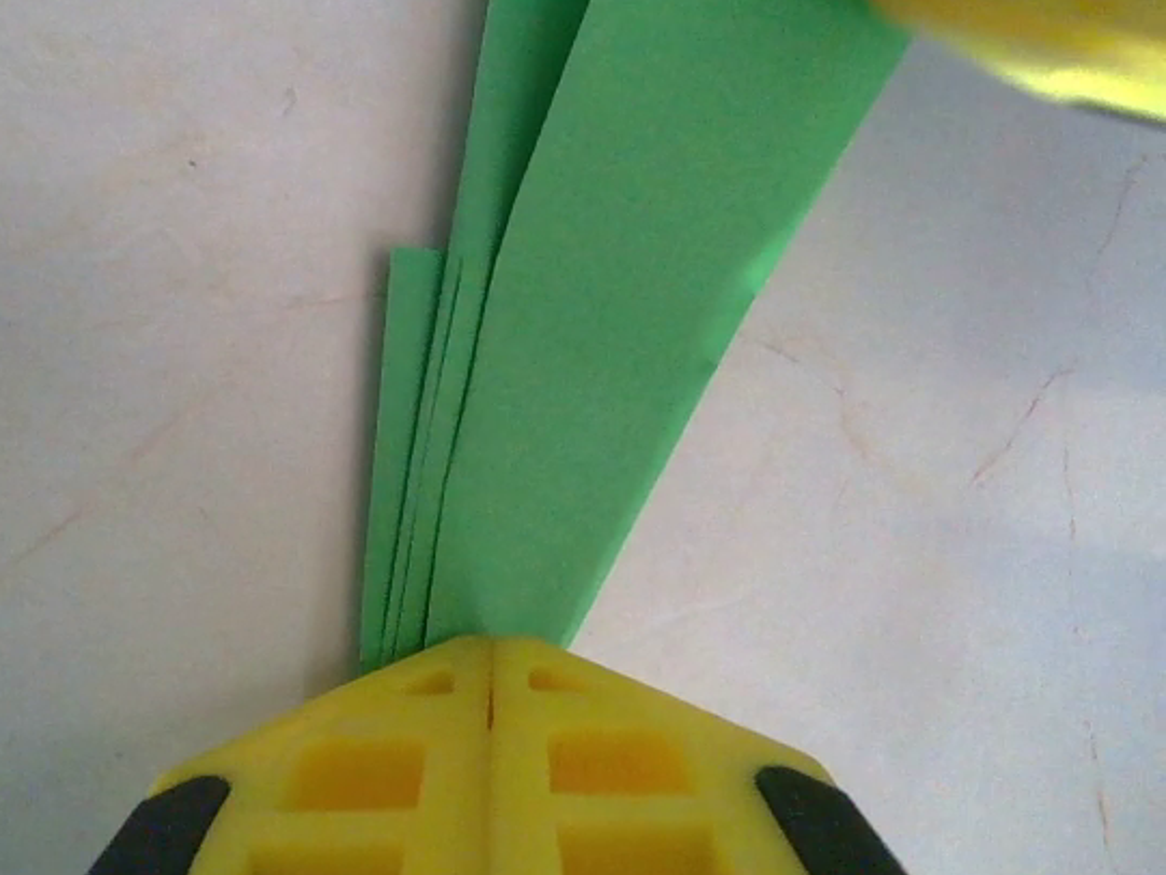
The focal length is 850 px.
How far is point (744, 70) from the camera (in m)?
0.086
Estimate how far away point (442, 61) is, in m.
0.088
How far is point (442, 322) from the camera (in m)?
0.087
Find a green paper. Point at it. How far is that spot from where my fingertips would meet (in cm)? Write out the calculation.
Where the fingertips would meet: at (491, 682), depth ~ 9.4 cm
Green paper: at (731, 57), depth ~ 8.5 cm
Ahead = object depth - fingertip depth = 8.5 - 9.4 = -0.9 cm
Right of the fingertips ~ 2.4 cm
Down from the fingertips ~ -6.6 cm
Distance = sqrt(ahead**2 + right**2 + down**2) = sqrt((-0.9)**2 + 2.4**2 + (-6.6)**2) = 7.1 cm
